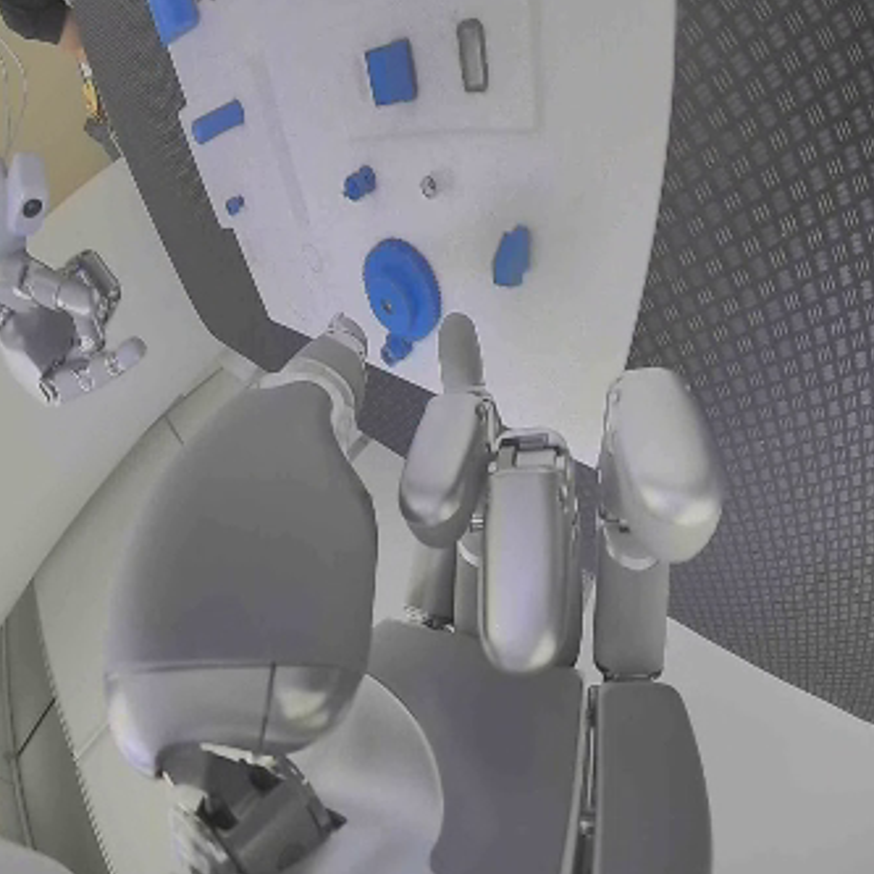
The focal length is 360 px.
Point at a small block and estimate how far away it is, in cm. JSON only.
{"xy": [392, 69], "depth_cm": 12.4}
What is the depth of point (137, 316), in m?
1.161
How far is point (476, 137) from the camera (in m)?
0.138
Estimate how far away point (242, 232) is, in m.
0.316
